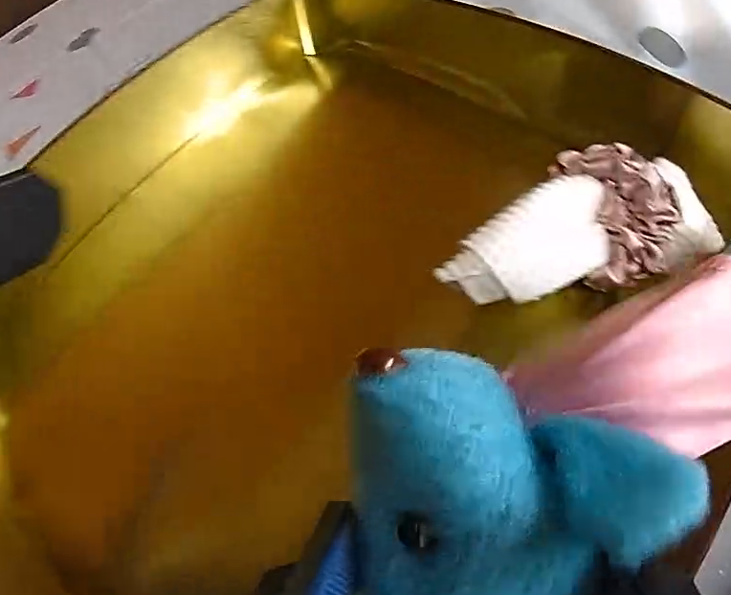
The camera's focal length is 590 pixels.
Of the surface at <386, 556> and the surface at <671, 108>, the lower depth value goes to the surface at <386, 556>.
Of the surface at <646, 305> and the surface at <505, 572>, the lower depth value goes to the surface at <505, 572>.
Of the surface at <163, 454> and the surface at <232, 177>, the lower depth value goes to the surface at <163, 454>.
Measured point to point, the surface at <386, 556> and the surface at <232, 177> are 21 cm apart.
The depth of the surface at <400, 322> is 21 cm.
